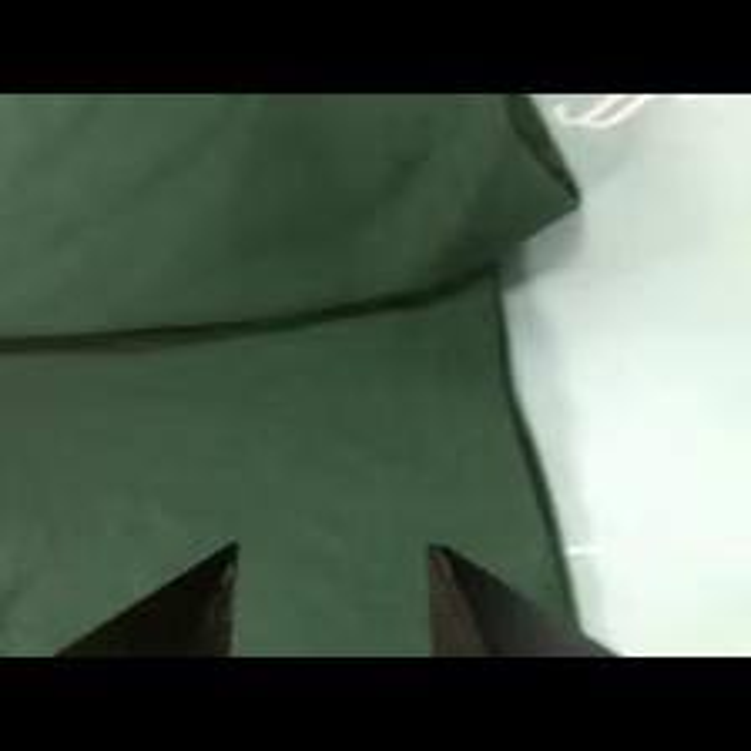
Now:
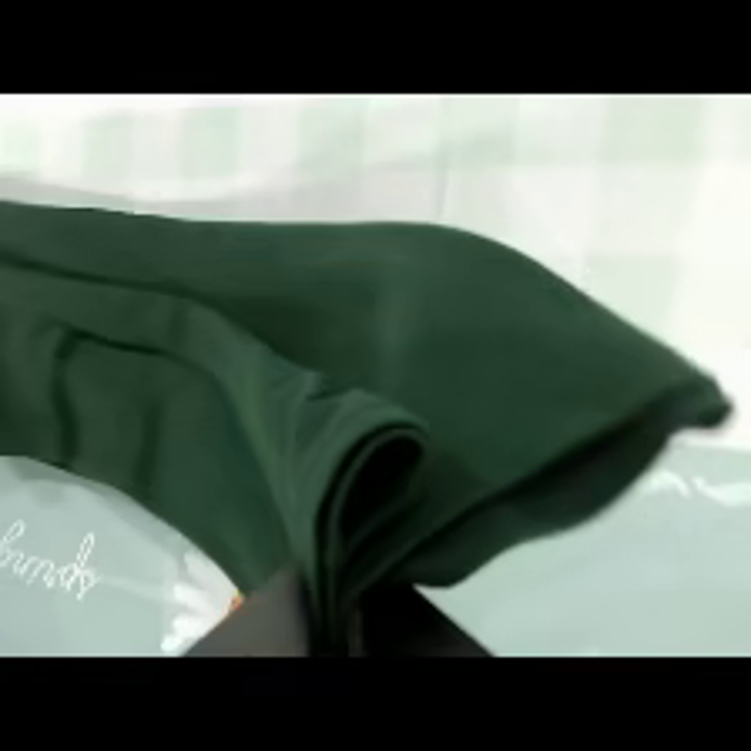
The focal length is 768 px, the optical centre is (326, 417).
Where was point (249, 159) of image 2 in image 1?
out of view
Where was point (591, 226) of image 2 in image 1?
out of view
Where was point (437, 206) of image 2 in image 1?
out of view
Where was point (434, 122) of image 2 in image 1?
out of view
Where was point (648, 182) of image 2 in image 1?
out of view
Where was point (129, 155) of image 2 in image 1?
out of view
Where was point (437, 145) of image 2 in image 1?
out of view
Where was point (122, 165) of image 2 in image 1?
out of view
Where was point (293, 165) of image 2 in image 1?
out of view
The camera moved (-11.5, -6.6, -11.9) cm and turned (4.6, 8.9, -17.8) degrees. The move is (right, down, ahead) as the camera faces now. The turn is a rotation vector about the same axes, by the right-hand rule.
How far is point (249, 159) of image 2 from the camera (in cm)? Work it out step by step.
Match in image 1: out of view, so can't triangulate
Estimated depth ≈ 43.5 cm
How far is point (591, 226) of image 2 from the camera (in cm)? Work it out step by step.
Match in image 1: out of view, so can't triangulate
Estimated depth ≈ 35.0 cm
